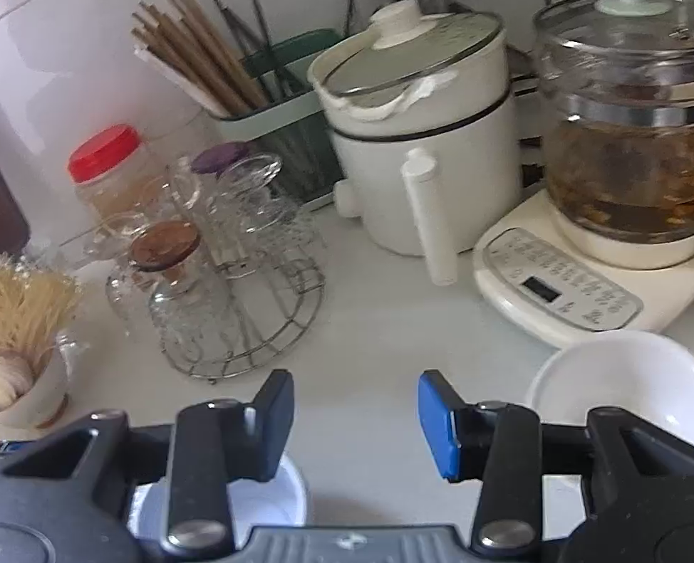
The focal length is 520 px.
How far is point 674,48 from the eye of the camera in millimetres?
250

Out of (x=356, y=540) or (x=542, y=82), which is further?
(x=542, y=82)

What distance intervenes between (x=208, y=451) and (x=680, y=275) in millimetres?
381

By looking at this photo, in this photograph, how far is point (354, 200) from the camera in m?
0.53

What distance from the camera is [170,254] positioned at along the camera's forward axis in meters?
0.37

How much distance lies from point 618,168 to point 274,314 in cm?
32.5

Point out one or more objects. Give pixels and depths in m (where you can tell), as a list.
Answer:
- white bowl [625,391]: 0.317 m
- pale bowl [273,503]

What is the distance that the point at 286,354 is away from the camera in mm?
457

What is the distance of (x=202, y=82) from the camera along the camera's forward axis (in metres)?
0.50

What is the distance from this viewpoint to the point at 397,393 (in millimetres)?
393

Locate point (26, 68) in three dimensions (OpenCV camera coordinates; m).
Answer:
(-0.388, -0.250, 0.511)

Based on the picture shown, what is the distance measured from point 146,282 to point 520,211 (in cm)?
33.0

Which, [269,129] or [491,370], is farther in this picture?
[269,129]

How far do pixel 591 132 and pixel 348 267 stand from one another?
274 millimetres

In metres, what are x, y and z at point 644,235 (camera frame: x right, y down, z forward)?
(0.216, -0.031, 0.338)

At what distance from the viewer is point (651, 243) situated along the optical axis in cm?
33.6

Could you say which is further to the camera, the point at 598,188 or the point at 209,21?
the point at 209,21

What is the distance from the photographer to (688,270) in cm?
34.2
